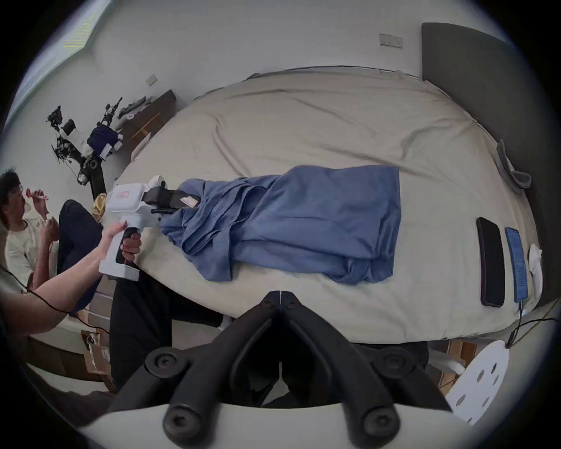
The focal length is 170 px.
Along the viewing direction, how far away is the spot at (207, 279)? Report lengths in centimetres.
21.7 centimetres.
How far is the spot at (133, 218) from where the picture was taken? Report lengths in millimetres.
231 millimetres.
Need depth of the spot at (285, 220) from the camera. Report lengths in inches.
8.1 inches.
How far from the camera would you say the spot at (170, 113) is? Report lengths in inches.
49.0 inches.
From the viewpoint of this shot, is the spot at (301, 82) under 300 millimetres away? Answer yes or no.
No.
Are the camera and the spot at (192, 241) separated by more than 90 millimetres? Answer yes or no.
Yes.
